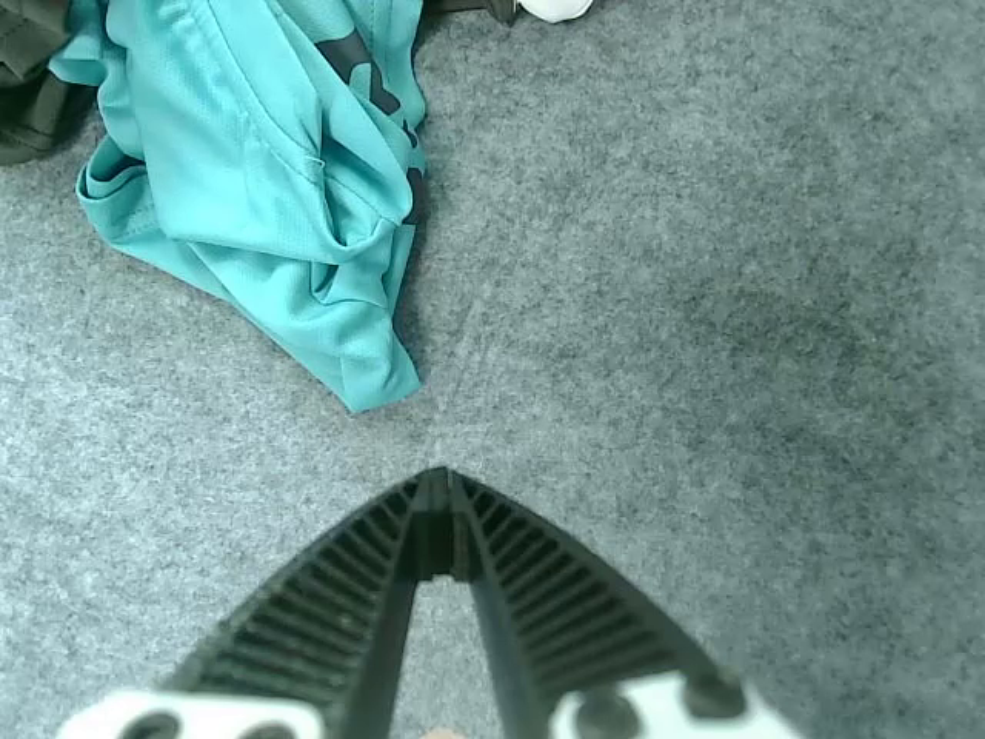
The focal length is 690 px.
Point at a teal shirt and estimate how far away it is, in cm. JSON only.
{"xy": [263, 171], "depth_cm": 23.2}
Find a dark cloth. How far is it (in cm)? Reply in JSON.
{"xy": [23, 93], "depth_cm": 25.5}
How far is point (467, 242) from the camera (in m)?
0.270
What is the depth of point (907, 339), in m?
0.264
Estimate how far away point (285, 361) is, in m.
0.273
